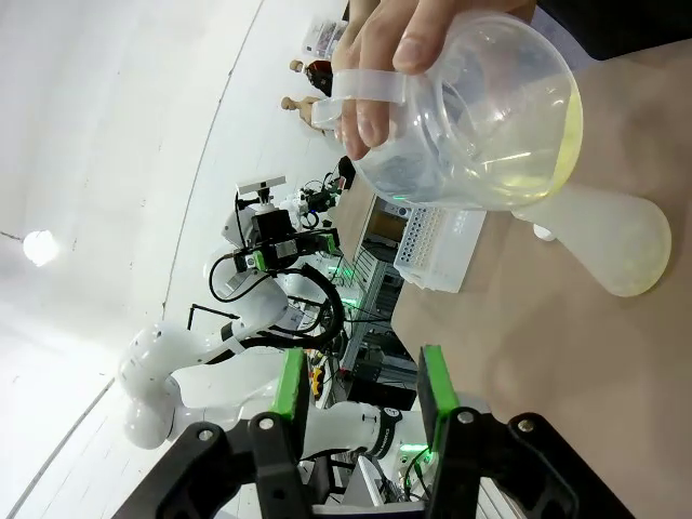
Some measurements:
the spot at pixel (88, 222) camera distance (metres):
3.88
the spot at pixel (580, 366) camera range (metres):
0.37
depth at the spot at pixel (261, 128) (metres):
4.17
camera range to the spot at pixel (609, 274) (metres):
0.31
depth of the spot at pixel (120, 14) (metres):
3.49
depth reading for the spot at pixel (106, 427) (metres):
2.49
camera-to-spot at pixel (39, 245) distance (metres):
2.47
